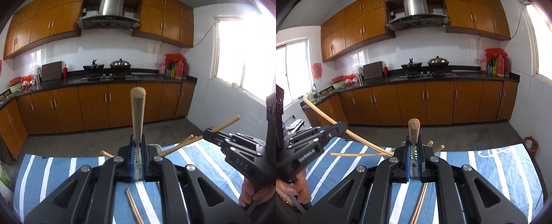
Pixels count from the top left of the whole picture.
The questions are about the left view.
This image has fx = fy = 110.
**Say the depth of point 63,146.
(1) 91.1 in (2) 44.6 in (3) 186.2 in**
2

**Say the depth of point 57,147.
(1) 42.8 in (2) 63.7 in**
1

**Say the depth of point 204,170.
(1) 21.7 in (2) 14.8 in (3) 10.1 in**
2

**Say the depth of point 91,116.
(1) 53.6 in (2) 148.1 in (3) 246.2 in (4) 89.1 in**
1

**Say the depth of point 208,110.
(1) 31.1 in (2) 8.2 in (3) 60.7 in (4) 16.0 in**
3

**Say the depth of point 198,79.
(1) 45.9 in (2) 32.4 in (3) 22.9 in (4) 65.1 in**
4

